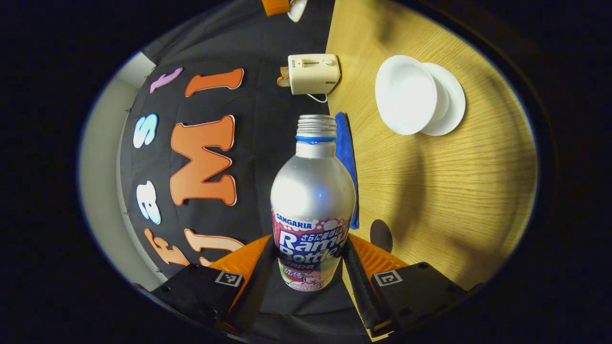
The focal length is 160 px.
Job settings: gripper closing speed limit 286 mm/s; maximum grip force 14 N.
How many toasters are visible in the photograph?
There is one toaster visible in the photograph.

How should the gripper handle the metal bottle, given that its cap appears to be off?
It should hold the bottle upright with a gentle but firm grip, so that nothing spills and the body is not dented.

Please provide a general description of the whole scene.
A wide-angle view shows a gripper with orange and black fingers around a silver bottle with a colourful label. Beyond it are a wood-grain surface with white dishware, a cream toaster and a blue cloth. To the left, large decorative letters are set against a black cloth.

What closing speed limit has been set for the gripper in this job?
The gripper closing speed limit is set to 286 mm/s.

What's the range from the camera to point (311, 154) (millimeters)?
Approximately 87 millimetres.

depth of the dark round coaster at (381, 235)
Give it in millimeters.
Approximately 245 millimetres.

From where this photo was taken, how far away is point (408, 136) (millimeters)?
Approximately 169 millimetres.

